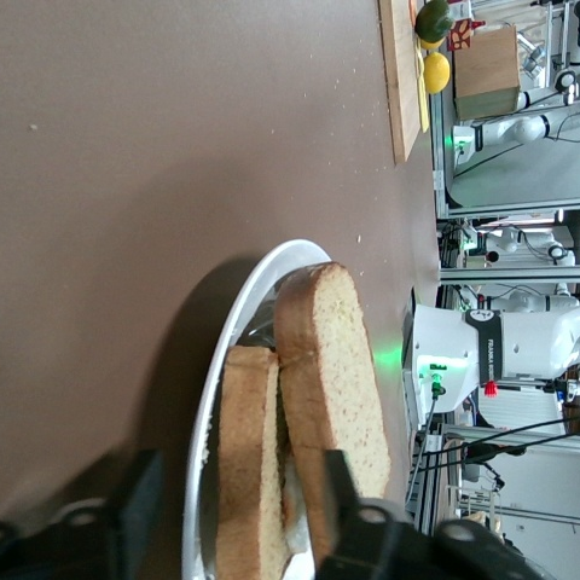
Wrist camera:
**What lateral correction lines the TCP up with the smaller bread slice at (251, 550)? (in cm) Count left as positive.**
-0.4

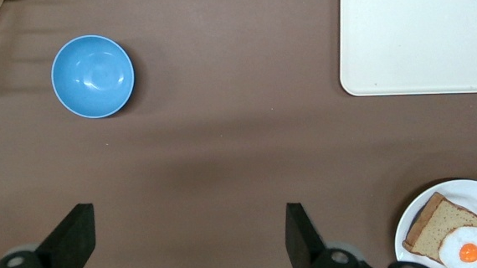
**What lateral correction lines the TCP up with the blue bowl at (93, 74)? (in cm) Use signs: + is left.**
19.6

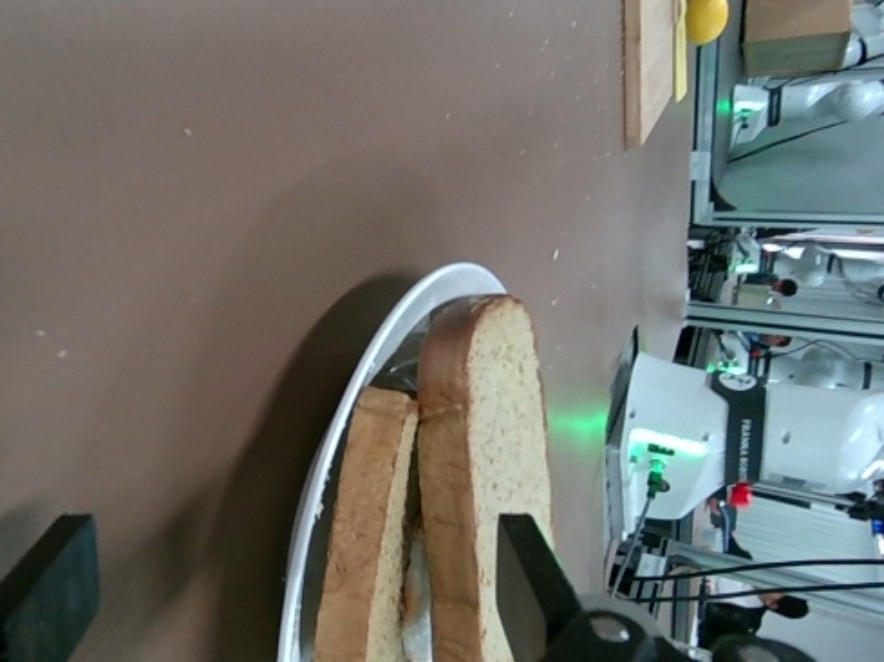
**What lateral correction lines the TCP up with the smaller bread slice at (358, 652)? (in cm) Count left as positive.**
-1.5

